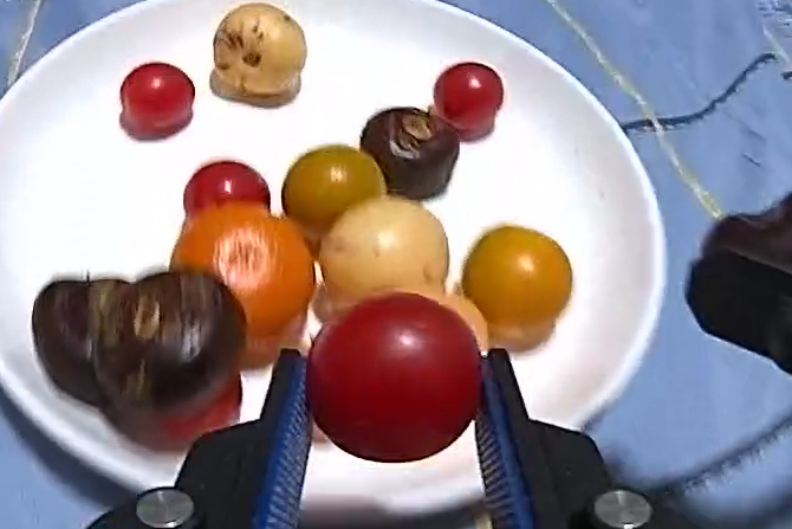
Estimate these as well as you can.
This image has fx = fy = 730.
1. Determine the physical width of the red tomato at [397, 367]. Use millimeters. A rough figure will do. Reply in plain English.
About 27 mm, judging by the image.
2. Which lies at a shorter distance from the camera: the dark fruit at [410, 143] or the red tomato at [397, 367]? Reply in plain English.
The red tomato is in front.
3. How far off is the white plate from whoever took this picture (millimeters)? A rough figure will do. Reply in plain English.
About 257 mm from the camera.
